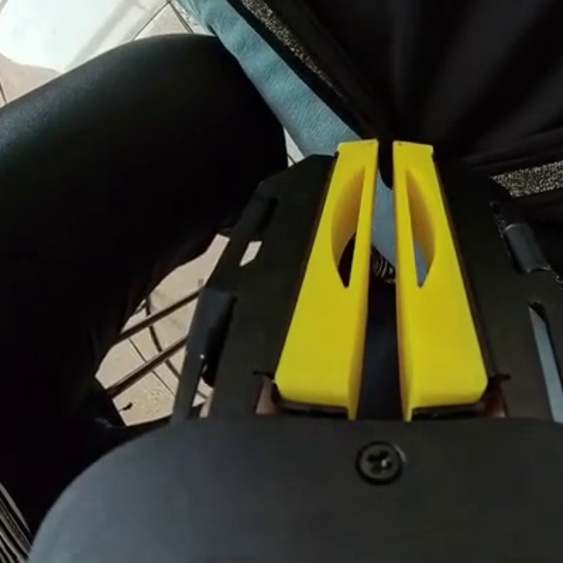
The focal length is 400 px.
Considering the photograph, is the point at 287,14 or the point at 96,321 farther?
the point at 96,321

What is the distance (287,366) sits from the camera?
0.232 feet

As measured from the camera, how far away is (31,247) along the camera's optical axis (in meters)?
0.187

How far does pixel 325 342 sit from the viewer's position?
2.84 inches

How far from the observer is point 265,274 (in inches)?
3.27

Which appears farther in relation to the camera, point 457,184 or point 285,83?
point 285,83

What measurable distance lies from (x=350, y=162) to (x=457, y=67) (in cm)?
8.2

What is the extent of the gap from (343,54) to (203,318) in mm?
129

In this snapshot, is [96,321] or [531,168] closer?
[531,168]

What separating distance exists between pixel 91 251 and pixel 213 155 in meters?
0.086

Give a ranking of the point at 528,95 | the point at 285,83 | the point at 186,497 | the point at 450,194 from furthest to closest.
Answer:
the point at 285,83 → the point at 528,95 → the point at 450,194 → the point at 186,497

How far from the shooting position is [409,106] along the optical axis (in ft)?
0.477

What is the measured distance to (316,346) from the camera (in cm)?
7.2

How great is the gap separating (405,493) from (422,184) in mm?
72

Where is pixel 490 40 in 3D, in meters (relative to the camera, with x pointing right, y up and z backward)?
(0.085, 0.096, -0.125)

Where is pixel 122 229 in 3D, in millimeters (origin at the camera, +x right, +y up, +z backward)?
(-87, 24, -211)

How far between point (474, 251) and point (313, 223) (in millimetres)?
36

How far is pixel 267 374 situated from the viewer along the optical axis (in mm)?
71

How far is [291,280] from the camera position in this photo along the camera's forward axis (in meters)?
0.081

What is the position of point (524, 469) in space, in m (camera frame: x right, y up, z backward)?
(0.031, -0.029, -0.047)

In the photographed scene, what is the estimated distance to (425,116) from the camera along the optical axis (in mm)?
145

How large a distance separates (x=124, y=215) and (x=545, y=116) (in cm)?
21.1

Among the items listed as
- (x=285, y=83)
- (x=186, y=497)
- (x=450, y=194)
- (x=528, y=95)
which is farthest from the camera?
(x=285, y=83)
